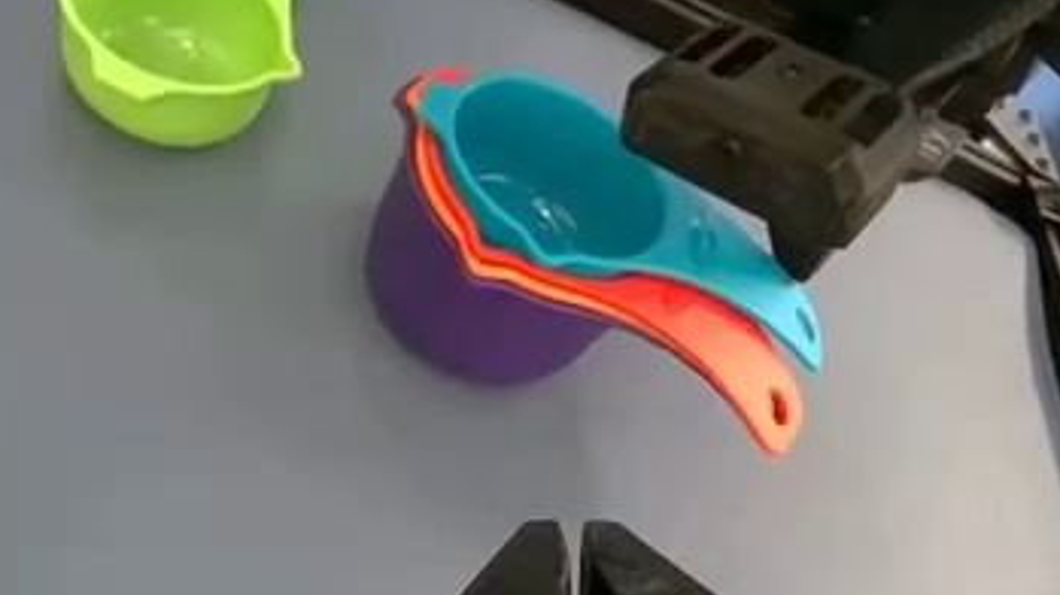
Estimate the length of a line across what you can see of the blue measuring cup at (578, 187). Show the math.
Actual size ≈ 11.6 cm
Edge pixels: (426, 122), (795, 280)
Size in pixels = √((795 - 426)² + (280 - 122)²) = 401 px
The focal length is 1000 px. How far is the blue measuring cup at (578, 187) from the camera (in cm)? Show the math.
Distance from the camera = focal length × actual size / size in pixels = 1000 × 11.6 / 401 = 28.9 cm
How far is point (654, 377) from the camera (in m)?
0.341
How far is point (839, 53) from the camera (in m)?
0.227
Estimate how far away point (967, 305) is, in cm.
45.1
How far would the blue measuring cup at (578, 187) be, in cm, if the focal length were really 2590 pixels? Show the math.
Distance from the camera = focal length × actual size / size in pixels = 2590 × 11.6 / 401 = 74.9 cm
